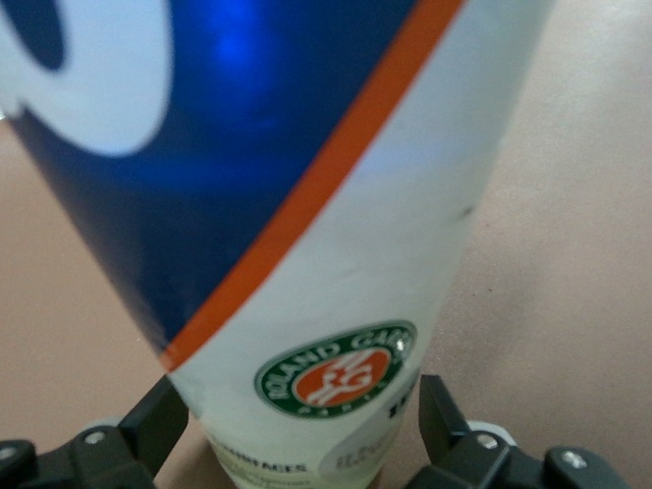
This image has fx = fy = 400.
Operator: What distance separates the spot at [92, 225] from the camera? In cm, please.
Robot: 8.6
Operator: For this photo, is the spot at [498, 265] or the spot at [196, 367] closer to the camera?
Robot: spot at [196, 367]
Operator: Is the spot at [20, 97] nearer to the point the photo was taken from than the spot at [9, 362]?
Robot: yes
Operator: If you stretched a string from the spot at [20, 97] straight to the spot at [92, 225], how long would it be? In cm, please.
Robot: 2.7
